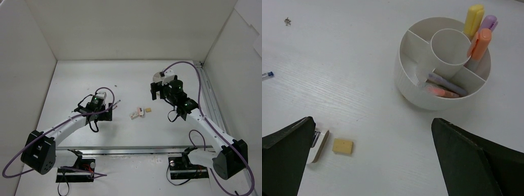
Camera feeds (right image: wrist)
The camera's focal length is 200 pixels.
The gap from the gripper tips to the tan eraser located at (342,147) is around 21.1 cm.
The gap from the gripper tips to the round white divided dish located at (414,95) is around 18.1 cm.
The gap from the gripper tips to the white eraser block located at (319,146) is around 20.9 cm.
